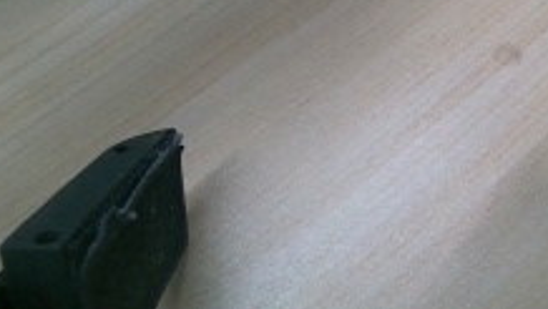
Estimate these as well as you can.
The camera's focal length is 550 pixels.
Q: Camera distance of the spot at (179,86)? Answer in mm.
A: 122
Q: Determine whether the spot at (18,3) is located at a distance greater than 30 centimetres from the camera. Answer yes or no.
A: no
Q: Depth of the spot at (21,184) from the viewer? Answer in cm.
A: 11.5
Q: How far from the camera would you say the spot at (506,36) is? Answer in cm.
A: 11.9
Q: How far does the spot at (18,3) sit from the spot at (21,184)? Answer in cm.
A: 4.8
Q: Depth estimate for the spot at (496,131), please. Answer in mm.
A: 109
